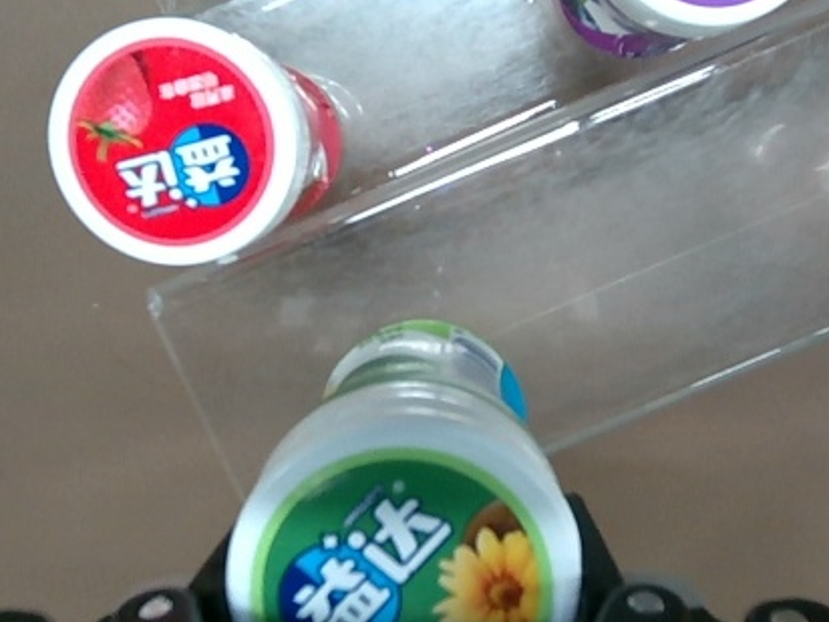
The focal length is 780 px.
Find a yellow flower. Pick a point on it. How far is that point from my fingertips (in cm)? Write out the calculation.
Where the fingertips would meet: at (425, 523), depth: about 15.5 cm
Yellow flower: at (489, 578), depth: about 11.3 cm
Forward = object depth - fingertip depth = 11.3 - 15.5 = -4.2 cm
Right of the fingertips: about 1.2 cm
Down from the fingertips: about -0.6 cm
Distance = sqrt(forward^2 + right^2 + down^2) = sqrt((-4.2)^2 + 1.2^2 + (-0.6)^2) = 4.4 cm
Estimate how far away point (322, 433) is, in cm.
11.6
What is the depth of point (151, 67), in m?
0.17
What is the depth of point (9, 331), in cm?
34.6
